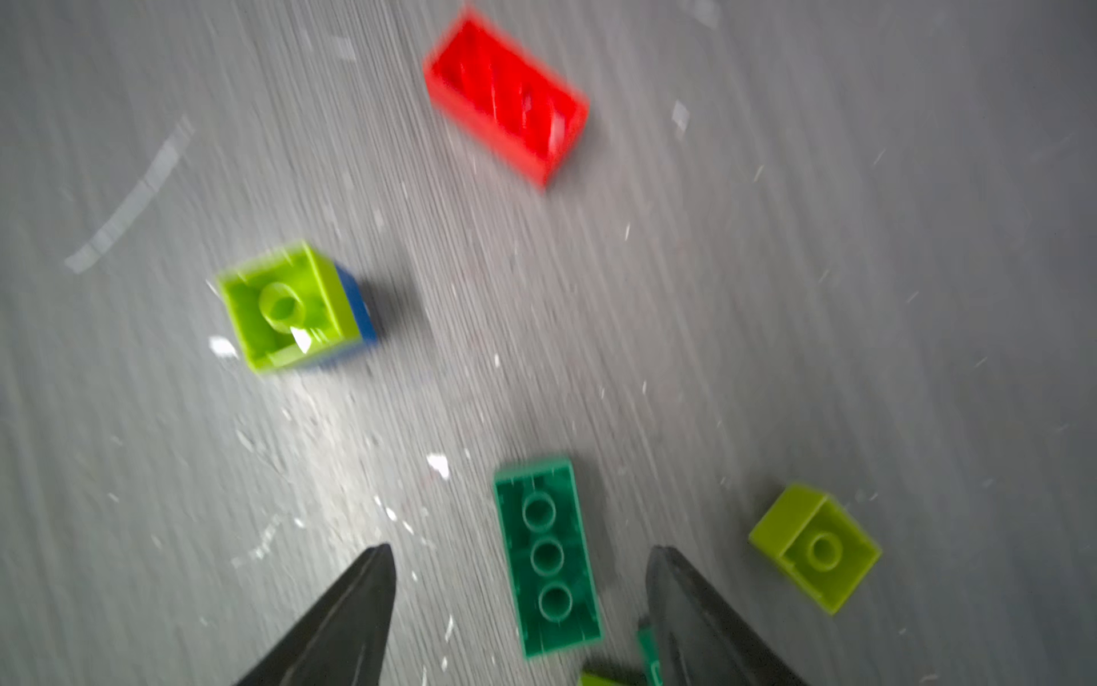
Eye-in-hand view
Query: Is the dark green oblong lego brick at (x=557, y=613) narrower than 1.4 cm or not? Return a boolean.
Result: false
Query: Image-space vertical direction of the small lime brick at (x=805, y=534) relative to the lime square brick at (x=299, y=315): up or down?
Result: down
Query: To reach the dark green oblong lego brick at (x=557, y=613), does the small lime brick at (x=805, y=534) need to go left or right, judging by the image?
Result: left
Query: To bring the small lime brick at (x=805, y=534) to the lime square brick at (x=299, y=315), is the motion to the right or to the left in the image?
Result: left
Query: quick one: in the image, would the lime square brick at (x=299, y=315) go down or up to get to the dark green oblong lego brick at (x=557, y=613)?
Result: down
